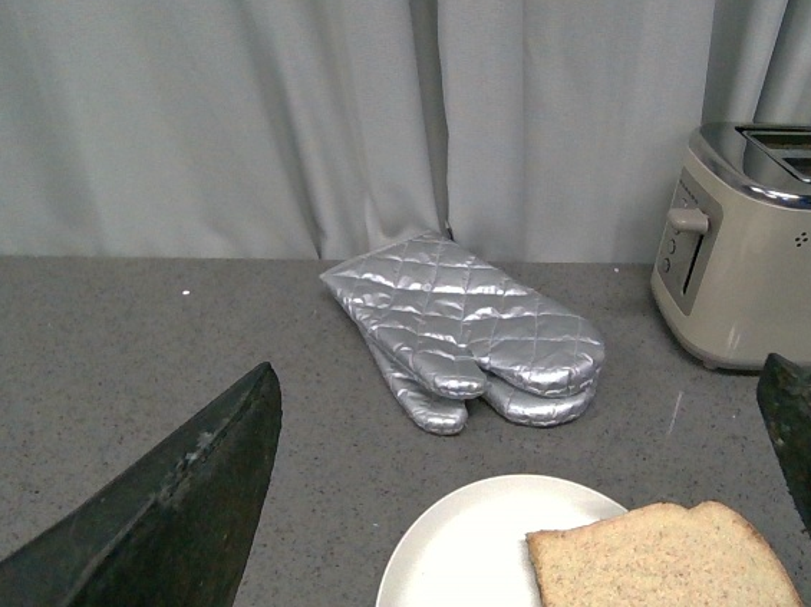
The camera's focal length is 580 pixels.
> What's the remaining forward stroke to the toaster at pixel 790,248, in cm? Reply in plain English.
31.1 cm along the approach axis.
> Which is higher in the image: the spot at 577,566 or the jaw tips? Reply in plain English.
The jaw tips are higher in the image.
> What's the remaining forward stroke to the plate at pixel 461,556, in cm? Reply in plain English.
14.9 cm along the approach axis.
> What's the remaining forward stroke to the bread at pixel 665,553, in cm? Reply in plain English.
13.8 cm along the approach axis.
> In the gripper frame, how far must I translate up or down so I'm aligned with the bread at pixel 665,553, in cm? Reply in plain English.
A correction of 26.0 cm down.
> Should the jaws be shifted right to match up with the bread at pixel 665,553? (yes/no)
Yes
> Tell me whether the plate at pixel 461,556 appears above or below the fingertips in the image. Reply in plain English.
The plate at pixel 461,556 appears below the fingertips in the image.
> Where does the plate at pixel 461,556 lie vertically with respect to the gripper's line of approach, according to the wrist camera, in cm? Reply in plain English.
Shift 27.9 cm down to line up.
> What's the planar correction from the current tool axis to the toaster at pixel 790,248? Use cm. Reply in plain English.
The gripper should go 24.7 cm to the right and 13.9 cm down.
